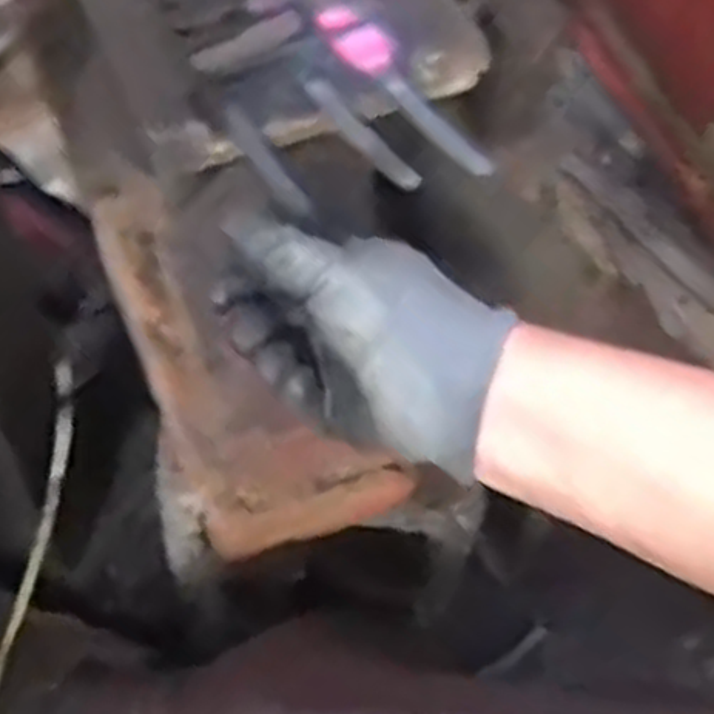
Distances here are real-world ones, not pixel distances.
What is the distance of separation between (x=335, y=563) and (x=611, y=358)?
36.2 centimetres

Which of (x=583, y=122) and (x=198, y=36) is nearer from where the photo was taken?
(x=198, y=36)

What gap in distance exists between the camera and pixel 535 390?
402mm

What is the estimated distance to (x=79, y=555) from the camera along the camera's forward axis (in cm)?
94.3

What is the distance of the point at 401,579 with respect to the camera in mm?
723

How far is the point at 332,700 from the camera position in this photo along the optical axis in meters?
0.507

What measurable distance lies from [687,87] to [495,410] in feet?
1.187

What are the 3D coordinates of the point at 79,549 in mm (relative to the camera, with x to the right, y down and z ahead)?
(-240, 167, 945)

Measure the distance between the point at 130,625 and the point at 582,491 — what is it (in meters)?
0.637

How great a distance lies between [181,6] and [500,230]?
280 mm

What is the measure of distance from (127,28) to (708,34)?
0.330 m

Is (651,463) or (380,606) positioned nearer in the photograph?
(651,463)

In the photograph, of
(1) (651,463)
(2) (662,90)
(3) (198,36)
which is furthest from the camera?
(2) (662,90)

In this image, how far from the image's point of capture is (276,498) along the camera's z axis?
56.6cm

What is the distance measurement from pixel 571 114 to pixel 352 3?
23.0 cm

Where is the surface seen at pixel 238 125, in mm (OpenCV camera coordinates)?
(-59, -115, 553)

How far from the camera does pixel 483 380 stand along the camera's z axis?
415 mm

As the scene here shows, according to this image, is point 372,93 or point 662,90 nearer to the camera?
point 372,93

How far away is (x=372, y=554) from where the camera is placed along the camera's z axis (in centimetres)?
72.2

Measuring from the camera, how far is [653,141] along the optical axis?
71.9 cm

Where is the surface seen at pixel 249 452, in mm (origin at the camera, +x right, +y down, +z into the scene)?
(-55, 48, 559)

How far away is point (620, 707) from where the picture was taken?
89.3 cm

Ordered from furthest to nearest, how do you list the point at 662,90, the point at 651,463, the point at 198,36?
1. the point at 662,90
2. the point at 198,36
3. the point at 651,463
